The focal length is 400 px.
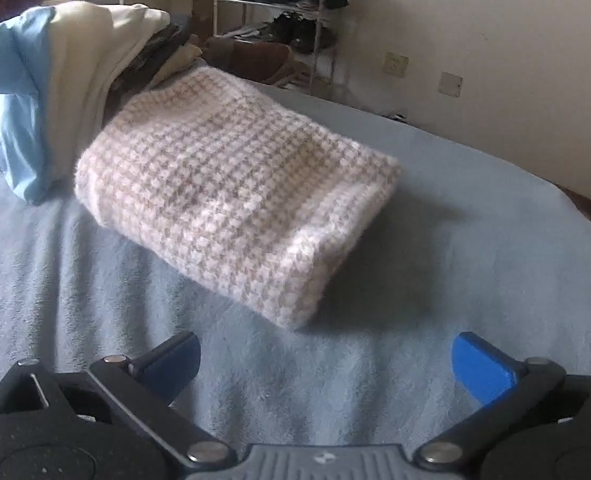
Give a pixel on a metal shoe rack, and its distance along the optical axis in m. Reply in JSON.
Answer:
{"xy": [275, 20], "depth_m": 1.406}

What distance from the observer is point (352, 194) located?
0.312m

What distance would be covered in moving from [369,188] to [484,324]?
0.472 feet

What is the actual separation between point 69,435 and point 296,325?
21.4 centimetres

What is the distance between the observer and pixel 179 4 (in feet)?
4.793

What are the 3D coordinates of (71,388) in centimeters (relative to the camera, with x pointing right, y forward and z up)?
(-5.5, 7.9, -3.4)

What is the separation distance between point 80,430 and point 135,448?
0.013m

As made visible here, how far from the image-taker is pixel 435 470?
5.3cm

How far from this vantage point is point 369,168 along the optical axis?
33.2cm

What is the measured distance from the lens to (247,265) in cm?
25.9

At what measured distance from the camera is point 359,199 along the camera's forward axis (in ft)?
1.008

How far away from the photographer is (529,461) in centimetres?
4.9

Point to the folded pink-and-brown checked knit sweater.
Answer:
(233, 190)

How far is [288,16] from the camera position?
1.412 m

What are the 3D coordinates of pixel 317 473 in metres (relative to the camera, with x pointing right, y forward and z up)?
(0.003, 0.053, -0.036)
